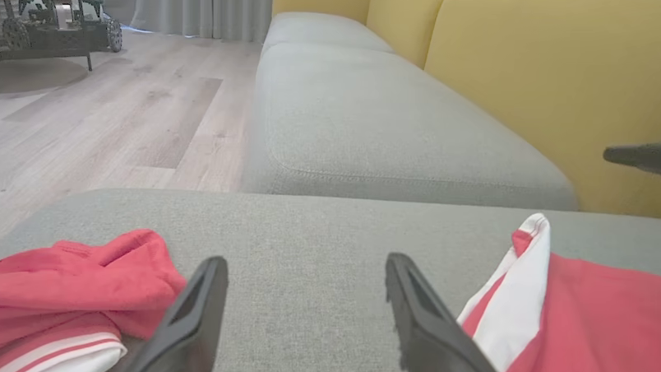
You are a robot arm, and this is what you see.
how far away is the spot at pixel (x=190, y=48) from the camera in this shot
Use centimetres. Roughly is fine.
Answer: 281 cm
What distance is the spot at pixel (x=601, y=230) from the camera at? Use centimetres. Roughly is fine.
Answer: 47 cm
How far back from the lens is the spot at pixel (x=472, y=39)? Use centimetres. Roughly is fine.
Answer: 122 cm
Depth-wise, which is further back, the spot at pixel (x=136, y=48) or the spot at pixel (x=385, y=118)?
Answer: the spot at pixel (x=136, y=48)
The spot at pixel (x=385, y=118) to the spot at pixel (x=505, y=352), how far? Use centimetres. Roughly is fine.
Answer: 58 cm
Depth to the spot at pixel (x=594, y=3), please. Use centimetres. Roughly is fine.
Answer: 79 cm
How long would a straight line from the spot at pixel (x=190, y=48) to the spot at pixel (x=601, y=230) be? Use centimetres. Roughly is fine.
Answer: 286 cm
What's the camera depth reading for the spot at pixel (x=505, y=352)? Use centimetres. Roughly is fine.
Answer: 24 cm
